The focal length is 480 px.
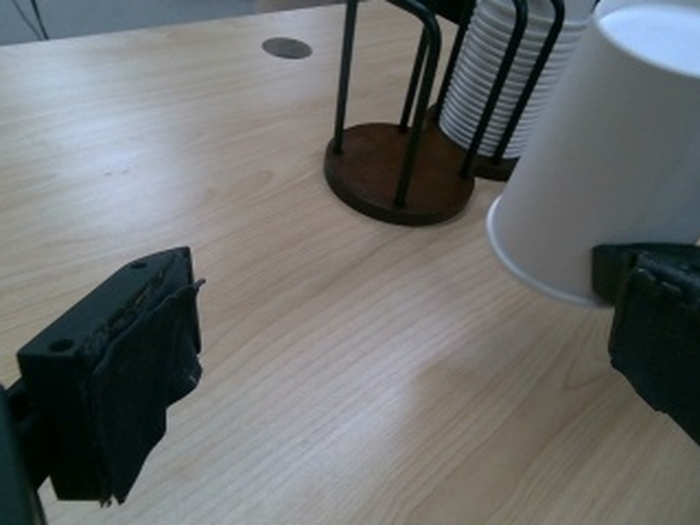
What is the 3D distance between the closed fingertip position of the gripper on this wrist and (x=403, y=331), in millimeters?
139

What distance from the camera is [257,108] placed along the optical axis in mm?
383

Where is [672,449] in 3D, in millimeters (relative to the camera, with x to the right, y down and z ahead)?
(154, 89, 222)

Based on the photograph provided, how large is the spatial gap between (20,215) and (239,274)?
0.127 meters

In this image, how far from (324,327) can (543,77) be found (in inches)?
8.89

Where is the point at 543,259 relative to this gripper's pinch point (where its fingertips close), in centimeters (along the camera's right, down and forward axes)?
(6.1, -0.9, 6.2)

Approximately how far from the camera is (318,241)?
28.6cm

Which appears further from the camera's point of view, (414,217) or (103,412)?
(414,217)

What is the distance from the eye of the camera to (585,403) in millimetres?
233

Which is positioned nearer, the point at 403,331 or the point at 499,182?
the point at 403,331

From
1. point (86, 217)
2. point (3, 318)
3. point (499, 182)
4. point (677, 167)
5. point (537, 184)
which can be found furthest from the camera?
point (499, 182)

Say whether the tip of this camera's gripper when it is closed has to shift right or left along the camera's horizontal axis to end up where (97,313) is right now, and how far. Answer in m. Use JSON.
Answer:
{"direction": "left", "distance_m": 0.049}

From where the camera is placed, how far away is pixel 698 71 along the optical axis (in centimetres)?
12.6

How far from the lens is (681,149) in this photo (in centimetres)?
13.7

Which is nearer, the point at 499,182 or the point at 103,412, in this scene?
the point at 103,412

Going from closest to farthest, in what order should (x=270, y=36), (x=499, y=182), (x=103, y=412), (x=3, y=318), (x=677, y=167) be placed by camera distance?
1. (x=103, y=412)
2. (x=677, y=167)
3. (x=3, y=318)
4. (x=499, y=182)
5. (x=270, y=36)

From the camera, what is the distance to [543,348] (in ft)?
0.833

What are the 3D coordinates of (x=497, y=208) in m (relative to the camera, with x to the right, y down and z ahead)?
(0.062, -0.022, 0.197)

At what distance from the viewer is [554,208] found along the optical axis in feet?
0.542

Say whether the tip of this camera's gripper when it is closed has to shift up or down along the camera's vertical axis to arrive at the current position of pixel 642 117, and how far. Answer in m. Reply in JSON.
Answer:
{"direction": "up", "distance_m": 0.050}

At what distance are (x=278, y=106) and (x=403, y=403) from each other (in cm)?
27.1

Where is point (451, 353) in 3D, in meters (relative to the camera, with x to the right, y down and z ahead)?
(0.052, 0.047, 0.243)

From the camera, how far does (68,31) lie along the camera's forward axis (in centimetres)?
167.6

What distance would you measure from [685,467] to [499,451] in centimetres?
9.1

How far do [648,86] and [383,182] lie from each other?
19.6cm

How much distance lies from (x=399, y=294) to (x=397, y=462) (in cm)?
9.5

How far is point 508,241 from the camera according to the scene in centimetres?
18.7
